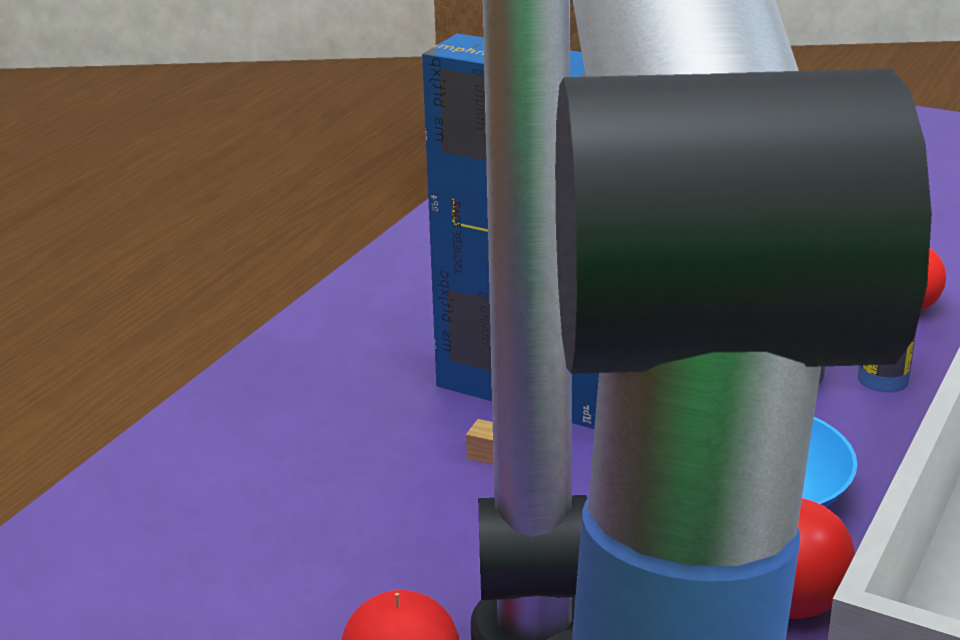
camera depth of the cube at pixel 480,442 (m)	1.125
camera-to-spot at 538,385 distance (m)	0.832
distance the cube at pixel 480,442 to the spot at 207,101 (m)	2.676
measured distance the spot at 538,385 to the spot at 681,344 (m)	0.548
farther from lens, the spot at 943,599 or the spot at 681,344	spot at 943,599
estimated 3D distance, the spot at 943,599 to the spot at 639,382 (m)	0.753
